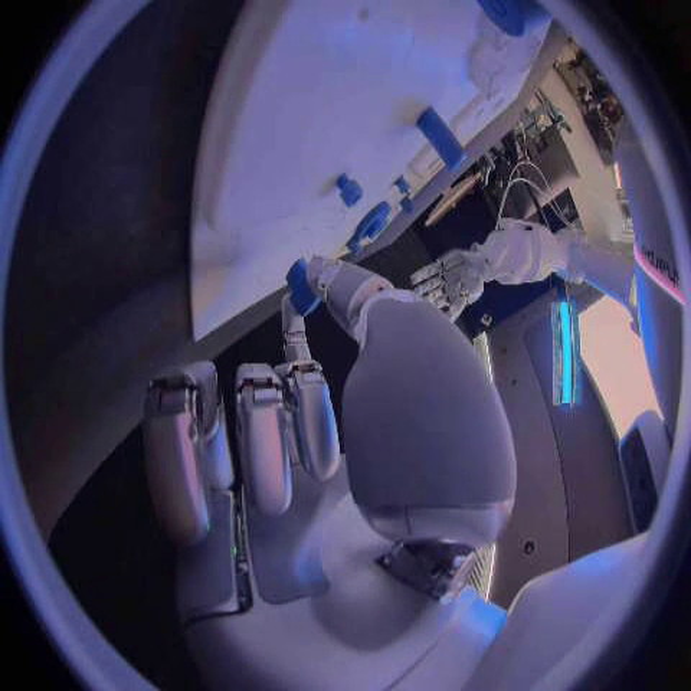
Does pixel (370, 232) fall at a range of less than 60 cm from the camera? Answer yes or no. yes
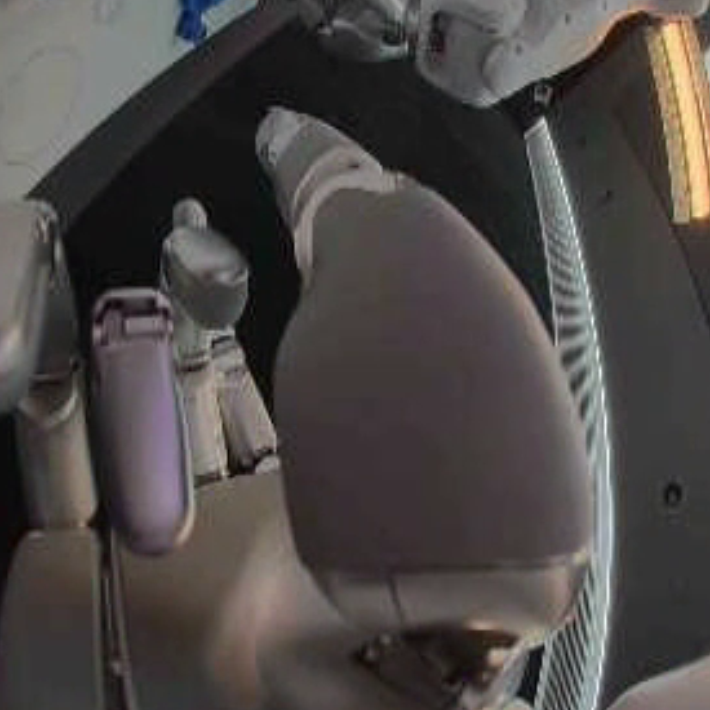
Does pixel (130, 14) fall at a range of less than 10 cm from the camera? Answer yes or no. no
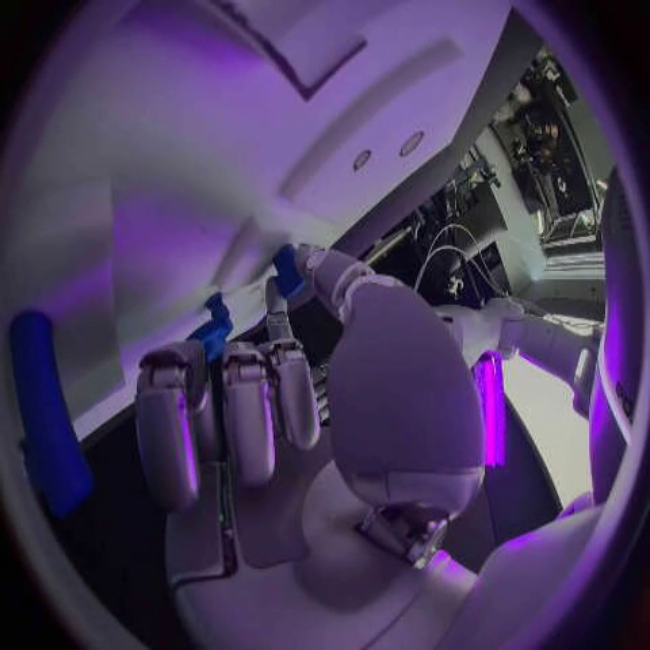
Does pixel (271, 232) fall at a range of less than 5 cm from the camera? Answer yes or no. no
